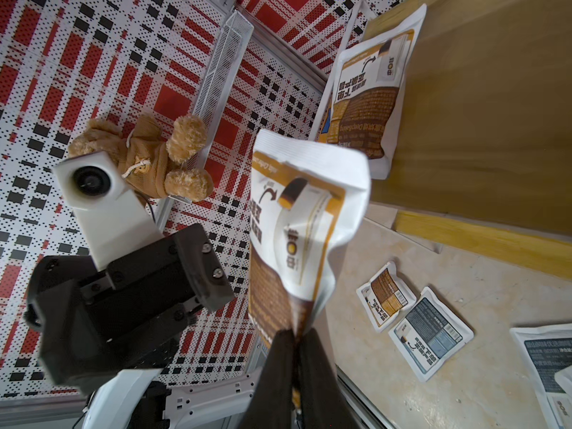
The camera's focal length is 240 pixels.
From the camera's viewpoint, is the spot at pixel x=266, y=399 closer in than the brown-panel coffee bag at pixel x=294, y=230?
yes
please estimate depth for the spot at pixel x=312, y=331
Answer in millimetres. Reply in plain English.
The distance between the lens and the spot at pixel x=312, y=331 is 88 mm.
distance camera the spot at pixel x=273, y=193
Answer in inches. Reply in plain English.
The camera sees the spot at pixel x=273, y=193 at a depth of 4.0 in.
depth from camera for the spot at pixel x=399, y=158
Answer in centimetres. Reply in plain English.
Along the camera's viewing axis, the spot at pixel x=399, y=158 is 18.9 cm out.
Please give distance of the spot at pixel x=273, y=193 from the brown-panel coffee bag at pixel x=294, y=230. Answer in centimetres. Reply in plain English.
The distance of the spot at pixel x=273, y=193 from the brown-panel coffee bag at pixel x=294, y=230 is about 1.9 cm.
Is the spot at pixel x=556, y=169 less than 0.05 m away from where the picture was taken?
no
